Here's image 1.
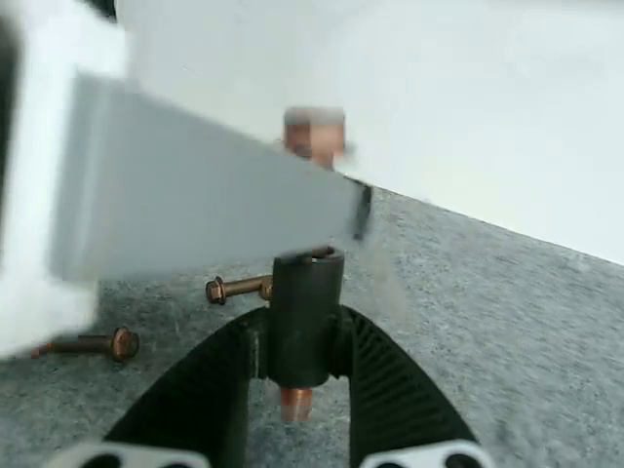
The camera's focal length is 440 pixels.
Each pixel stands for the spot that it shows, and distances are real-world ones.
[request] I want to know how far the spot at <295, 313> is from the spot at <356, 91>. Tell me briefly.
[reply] Close to 16.3 inches.
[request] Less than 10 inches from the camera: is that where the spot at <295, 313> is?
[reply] yes
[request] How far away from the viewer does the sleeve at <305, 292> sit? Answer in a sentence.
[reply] That's 4.3 inches.
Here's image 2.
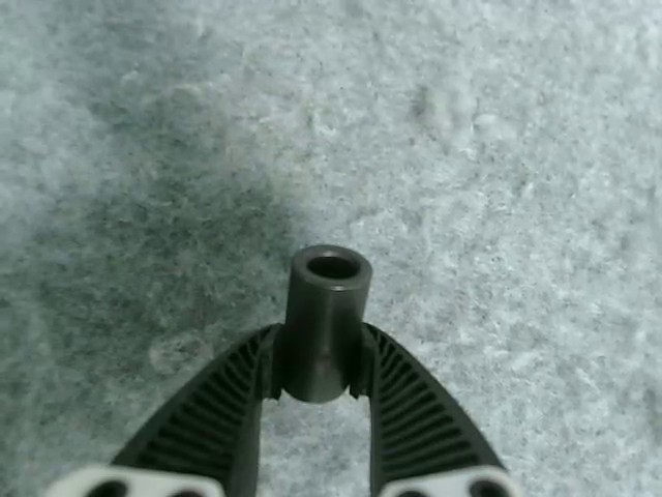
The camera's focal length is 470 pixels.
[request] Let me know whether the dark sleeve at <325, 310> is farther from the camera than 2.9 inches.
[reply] yes
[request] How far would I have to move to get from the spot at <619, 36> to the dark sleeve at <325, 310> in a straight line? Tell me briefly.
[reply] Roughly 7.7 inches.
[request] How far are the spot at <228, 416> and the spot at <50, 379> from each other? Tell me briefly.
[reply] Around 3.0 inches.
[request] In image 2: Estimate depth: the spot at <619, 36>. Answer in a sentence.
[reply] Its depth is about 8.2 inches.
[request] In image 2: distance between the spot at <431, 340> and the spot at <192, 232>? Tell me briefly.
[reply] Roughly 3.4 inches in a straight line.
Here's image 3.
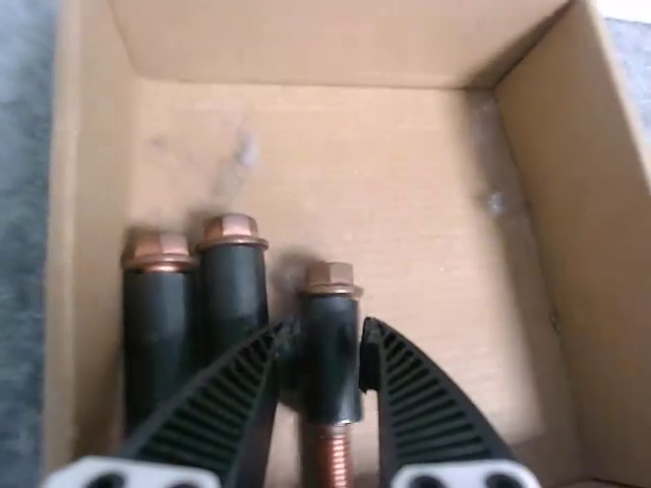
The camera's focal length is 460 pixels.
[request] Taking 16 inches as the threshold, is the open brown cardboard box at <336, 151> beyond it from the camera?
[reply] no
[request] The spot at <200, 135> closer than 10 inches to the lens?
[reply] yes
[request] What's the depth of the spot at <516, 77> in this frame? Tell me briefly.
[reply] Around 7.1 inches.
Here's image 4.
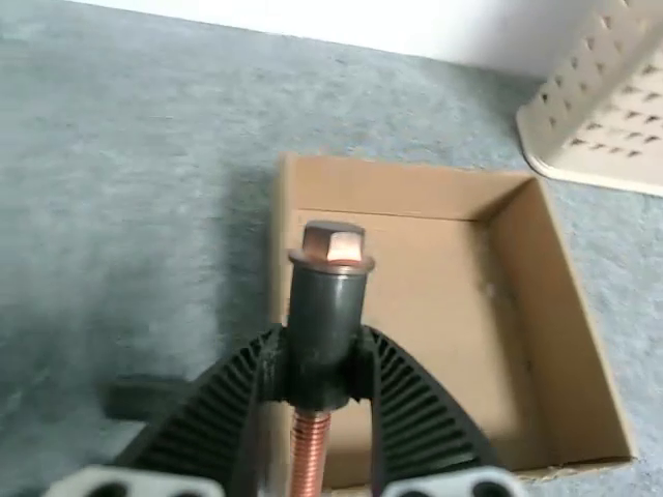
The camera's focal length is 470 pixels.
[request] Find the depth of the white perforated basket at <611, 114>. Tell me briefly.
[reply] Roughly 12.6 inches.
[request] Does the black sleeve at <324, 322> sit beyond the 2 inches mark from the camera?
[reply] yes
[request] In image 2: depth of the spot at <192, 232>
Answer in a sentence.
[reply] The depth is 6.0 inches.
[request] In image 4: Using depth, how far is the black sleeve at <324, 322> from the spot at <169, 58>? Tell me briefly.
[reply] About 11.0 inches apart.
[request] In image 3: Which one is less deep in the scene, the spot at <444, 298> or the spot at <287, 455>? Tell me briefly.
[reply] The spot at <287, 455>, it seems.
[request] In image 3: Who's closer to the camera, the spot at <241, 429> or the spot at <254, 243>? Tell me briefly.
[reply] Looks like the spot at <241, 429>.
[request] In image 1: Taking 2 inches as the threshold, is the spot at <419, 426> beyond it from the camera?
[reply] yes
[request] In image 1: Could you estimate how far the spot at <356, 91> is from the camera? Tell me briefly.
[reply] Close to 19.0 inches.
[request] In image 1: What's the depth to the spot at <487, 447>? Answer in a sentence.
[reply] It's roughly 9.1 inches from the lens.
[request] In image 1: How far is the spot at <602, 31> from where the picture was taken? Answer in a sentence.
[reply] It's roughly 13.7 inches from the lens.
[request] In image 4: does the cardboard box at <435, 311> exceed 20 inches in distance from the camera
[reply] no
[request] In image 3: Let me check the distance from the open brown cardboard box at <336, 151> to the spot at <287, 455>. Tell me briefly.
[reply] ~4.0 inches
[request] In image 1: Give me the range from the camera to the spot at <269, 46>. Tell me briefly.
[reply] Close to 20.7 inches.
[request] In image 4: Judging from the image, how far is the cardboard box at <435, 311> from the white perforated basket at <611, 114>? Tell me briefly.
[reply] Looks like 7.5 inches.
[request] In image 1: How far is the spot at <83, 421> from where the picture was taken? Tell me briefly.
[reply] Looks like 8.8 inches.
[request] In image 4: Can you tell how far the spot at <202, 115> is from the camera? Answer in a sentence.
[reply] The spot at <202, 115> sits about 11.8 inches away.
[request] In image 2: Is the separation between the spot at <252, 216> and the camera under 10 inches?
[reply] yes
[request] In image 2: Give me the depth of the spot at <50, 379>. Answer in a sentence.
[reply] It's roughly 5.3 inches from the lens.
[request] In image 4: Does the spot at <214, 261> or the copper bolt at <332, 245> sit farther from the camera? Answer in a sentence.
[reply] The spot at <214, 261> is more distant.
